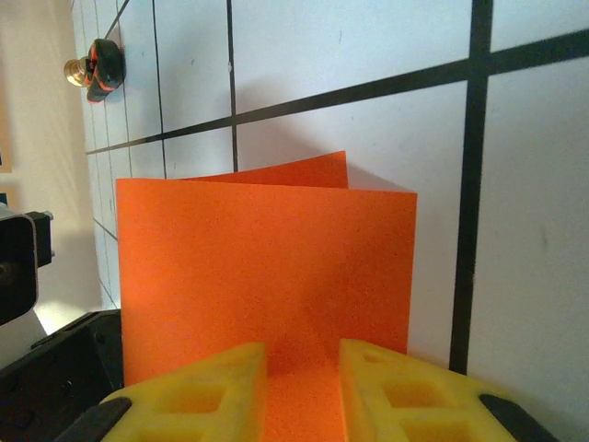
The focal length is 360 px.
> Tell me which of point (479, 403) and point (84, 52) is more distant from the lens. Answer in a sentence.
Point (84, 52) sits farther back.
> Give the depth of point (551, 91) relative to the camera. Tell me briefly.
Looks like 0.057m.
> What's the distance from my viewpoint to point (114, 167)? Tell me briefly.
0.370m, roughly.
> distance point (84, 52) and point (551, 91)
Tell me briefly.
Around 0.547m, point to point.
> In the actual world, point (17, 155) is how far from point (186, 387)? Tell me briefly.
Roughly 0.652m.
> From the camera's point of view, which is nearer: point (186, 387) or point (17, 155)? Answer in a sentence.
I'd say point (186, 387).
